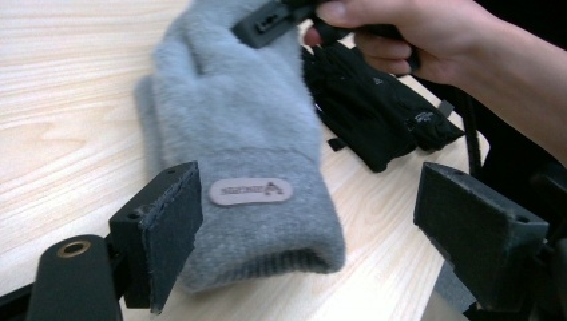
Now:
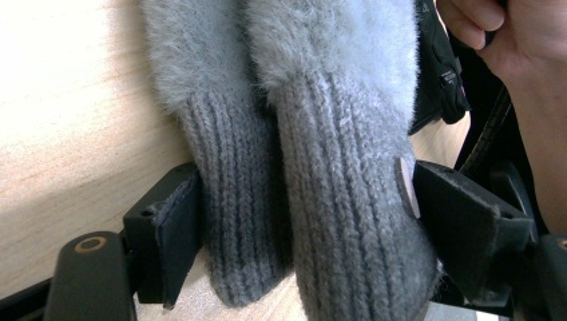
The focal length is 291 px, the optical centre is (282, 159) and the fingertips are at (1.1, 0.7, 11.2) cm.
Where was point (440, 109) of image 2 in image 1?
[414, 141]
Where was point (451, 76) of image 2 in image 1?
[427, 115]
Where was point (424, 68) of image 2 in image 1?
[385, 118]
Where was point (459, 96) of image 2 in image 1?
[443, 127]
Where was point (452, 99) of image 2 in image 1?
[432, 131]
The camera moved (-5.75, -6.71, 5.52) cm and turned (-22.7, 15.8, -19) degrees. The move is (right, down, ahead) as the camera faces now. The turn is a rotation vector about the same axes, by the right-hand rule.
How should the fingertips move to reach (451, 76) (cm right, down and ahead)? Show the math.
In image 1: (427, 115)
Lens distortion: small
With the camera's turn undone = (427, 115) rotated by (22.7, -15.8, 19) degrees = (373, 36)
Parallax in x = 373 - 451 = -78 px
Pixels from centre = 373 - 282 = 91 px
Depth = (focal length · move right - pixels from centre · move ahead) / parallax = (291 · (-5.75) - 91 · 5.52) / (-78) = (-1673.25 - 502.32) / (-78) = -2175.57 / (-78) = 27.9 cm
Right of the camera ≈ 16.4 cm
Down from the camera ≈ -8.0 cm
Offset = (right, down, depth) - fingertips = (16.4, -8.0, 27.9) - (1.1, 0.7, 11.2) = (15.3, -8.7, 16.7) cm
Between the fingers? no
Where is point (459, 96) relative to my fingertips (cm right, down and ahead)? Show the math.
In image 1: (443, 127)
Lens distortion: small
With the camera's turn undone = (443, 127) rotated by (22.7, -15.8, 19) degrees = (380, 54)
Parallax in x = 380 - 459 = -79 px
Pixels from centre = 380 - 282 = 98 px
Depth = (focal length · move right - pixels from centre · move ahead) / parallax = (291 · (-5.75) - 98 · 5.52) / (-79) = (-1673.25 - 540.96) / (-79) = -2214.21 / (-79) = 28.0 cm
Right of the camera ≈ 17.2 cm
Down from the camera ≈ -6.1 cm
Offset = (right, down, depth) - fingertips = (17.2, -6.1, 28.0) - (1.1, 0.7, 11.2) = (16.1, -6.8, 16.8) cm
Between the fingers? no
